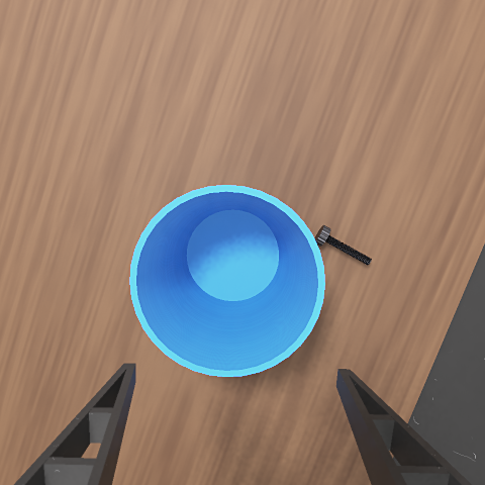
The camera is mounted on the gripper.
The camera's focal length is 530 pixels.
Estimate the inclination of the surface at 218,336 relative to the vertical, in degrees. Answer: 9 deg
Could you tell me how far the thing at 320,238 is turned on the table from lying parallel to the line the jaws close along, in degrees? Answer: 27 deg
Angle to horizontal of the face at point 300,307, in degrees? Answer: 81 deg
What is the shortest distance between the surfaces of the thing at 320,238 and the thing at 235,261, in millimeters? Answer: 17 millimeters
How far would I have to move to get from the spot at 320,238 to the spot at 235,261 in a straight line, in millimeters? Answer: 52 millimeters
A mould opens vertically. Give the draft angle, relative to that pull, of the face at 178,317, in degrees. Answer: 9 deg
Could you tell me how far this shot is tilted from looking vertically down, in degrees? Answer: 7 deg
